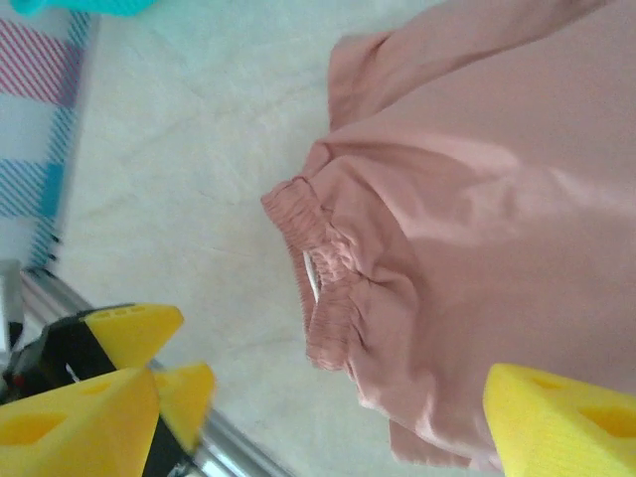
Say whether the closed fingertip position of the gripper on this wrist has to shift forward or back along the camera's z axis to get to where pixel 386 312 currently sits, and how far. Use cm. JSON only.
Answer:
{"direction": "forward", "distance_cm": 16.8}

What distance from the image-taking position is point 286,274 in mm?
362

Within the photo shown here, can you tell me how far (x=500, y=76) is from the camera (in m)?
0.219

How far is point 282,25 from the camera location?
34.6 centimetres

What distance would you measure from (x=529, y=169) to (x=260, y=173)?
0.758 ft

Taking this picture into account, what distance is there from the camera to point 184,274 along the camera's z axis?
0.428 meters

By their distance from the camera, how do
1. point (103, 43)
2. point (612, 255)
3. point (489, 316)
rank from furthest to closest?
point (103, 43)
point (489, 316)
point (612, 255)

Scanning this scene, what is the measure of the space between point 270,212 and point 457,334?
151mm

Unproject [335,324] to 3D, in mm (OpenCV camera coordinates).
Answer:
(15, 58, 268)

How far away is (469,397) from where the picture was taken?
23.8 centimetres

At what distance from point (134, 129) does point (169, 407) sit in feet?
1.224

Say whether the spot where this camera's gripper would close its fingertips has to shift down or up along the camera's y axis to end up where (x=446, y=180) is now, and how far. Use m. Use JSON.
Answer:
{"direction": "up", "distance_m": 0.071}

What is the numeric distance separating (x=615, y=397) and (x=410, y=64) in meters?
0.255

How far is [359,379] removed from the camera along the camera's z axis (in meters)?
0.253

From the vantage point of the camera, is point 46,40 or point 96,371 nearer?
point 96,371

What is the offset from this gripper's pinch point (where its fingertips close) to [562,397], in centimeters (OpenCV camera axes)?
(4.5, -0.6, -2.0)

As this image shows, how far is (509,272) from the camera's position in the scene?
23.8cm

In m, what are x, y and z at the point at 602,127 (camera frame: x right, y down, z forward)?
(0.146, -0.057, 0.195)

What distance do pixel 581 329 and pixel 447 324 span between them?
2.95 inches

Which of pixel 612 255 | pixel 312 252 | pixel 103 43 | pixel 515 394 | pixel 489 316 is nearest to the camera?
pixel 515 394

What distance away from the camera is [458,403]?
0.240 metres

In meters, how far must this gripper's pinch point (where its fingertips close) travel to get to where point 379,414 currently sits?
0.264

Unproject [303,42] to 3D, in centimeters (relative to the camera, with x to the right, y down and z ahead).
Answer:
(-0.8, -17.1, 33.7)

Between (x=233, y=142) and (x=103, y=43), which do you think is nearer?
(x=233, y=142)

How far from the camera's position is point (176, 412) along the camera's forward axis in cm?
17.8

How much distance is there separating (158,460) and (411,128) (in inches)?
8.74
